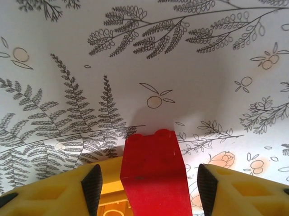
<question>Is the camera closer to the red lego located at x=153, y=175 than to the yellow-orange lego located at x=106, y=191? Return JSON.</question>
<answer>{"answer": true}</answer>
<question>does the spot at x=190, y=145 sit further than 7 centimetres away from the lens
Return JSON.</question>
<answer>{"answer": true}</answer>
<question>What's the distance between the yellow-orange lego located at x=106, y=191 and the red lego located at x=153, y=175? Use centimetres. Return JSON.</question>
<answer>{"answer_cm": 4}</answer>
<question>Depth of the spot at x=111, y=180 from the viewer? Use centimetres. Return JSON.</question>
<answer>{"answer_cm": 10}</answer>
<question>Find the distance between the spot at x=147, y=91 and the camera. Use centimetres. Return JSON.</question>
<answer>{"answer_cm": 10}</answer>
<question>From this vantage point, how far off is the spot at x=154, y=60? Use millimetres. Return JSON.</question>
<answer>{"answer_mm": 91}</answer>
